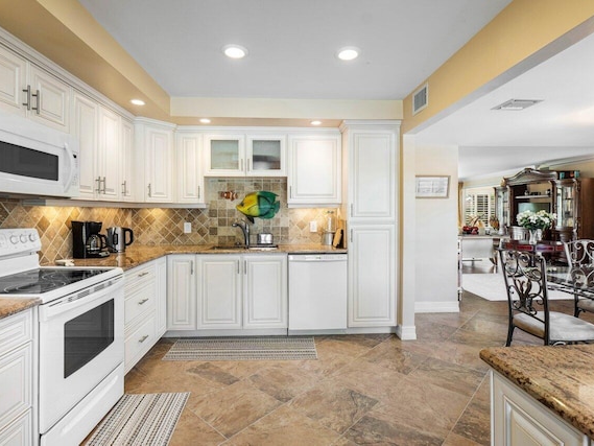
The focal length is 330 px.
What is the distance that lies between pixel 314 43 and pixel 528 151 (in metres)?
5.48

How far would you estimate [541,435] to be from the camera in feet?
2.60

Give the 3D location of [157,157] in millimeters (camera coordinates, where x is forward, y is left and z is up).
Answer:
(3446, 1448, 681)

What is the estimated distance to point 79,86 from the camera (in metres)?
2.41

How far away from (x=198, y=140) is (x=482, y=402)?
11.3ft

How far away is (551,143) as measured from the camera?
5145mm

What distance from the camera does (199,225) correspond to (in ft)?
12.8

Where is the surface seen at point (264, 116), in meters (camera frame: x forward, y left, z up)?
(3.32, 0.32, 1.06)

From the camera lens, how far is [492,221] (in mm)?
8842

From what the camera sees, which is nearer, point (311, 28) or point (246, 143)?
point (311, 28)

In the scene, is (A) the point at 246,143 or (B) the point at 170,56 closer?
(B) the point at 170,56

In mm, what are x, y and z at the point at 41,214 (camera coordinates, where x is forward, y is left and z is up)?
(2492, 1913, 62)

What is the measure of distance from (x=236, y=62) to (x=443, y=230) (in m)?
3.38

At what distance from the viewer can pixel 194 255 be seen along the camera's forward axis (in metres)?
3.37

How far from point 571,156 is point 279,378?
720cm

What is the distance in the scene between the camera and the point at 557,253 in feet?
22.6

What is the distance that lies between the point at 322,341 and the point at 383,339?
634 mm

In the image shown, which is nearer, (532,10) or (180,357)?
(532,10)

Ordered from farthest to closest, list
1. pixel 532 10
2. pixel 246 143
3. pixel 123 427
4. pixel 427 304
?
1. pixel 427 304
2. pixel 246 143
3. pixel 123 427
4. pixel 532 10

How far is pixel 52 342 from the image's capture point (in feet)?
5.30

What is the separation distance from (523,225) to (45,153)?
774cm

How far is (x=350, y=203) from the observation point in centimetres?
343

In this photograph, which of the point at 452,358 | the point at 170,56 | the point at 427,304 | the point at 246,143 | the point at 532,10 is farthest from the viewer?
the point at 427,304
